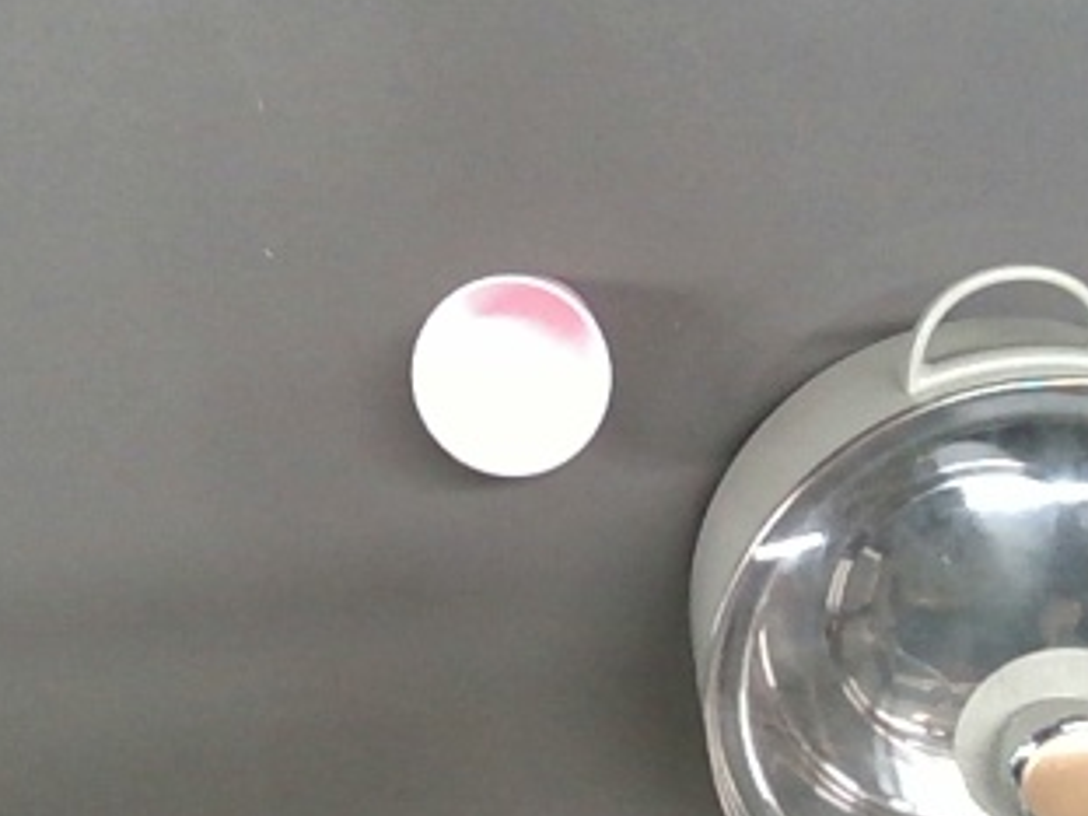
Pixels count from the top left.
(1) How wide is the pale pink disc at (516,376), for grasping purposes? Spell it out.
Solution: seventy-nine millimetres
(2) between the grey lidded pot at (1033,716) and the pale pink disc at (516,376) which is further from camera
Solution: the pale pink disc
